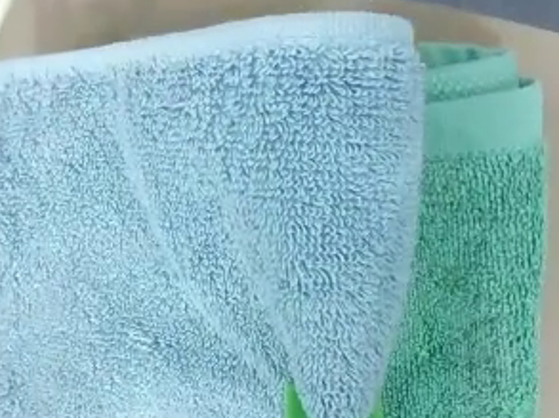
Find the difference in distance from the camera, the surface at (90, 86) versus the surface at (384, 197). Measure in inches. No need to be exact. Reply in plain English.
The surface at (90, 86) sits deeper in the scene than the surface at (384, 197), by 2 inches.
What's the depth to the surface at (103, 313), in inches? No need to be exact. Reply in plain English.
The distance between the lens and the surface at (103, 313) is 8 inches.
Of the surface at (126, 92) and the surface at (75, 6), which lies nearer to the camera? Reply in plain English.
In this photo, of the surface at (126, 92) and the surface at (75, 6), the one closer to the camera is the surface at (126, 92).
Need depth of the surface at (102, 218) from the camera. Measure in inches. No need to be exact. Reply in plain English.
The depth of the surface at (102, 218) is 8 inches.
Distance of the surface at (502, 159) from the lens, in inches? No need to be exact. Reply in plain English.
The surface at (502, 159) sits 8 inches from the camera.
